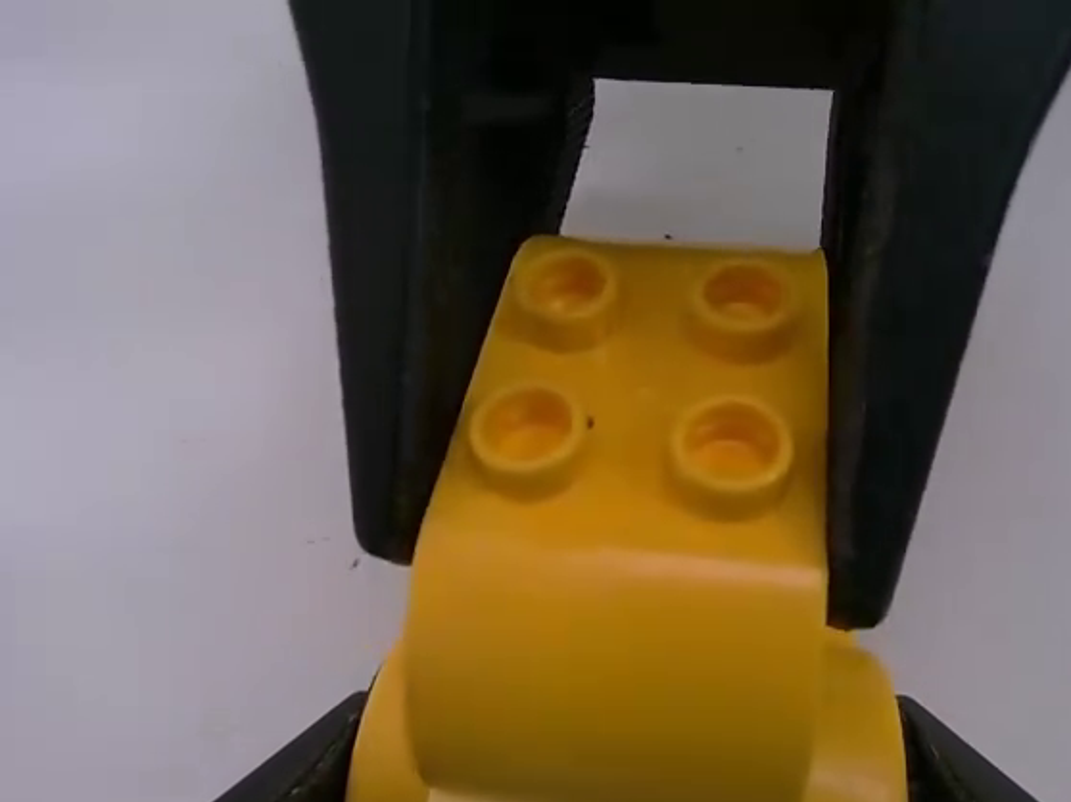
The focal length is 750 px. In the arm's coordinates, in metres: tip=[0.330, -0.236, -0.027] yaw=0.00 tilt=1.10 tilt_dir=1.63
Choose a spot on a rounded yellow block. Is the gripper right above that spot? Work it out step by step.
Rounded yellow block: pixel (618, 660)
Where the gripper would land: (619, 739)
Offset right in the image ~ 0.005 m
Offset up in the image ~ -0.006 m (measured in the arm's xy plane; from this camera angle, the point appears above the landing spot)
Image right, in the arm's axes = (cos(yaw), sin(yaw)) = (cos(0.00), sin(0.00)) = (1.000, 0.000)
Image up, in the arm's axes = (-sin(yaw), cos(yaw)) = (0.000, 1.000)
Move = offset right * image right + offset up * image up = 0.005 * (1.000, 0.000) + (-0.006) * (0.000, 1.000) = (0.005, -0.006) m
Target = tip + move = (0.330, -0.236) + (0.005, -0.006) = (0.335, -0.242) m
Distance to move = sqrt(0.005**2 + (-0.006)**2) = 0.008 m
Lined up (within 0.02 m)? 0.008 < 0.02, so yes
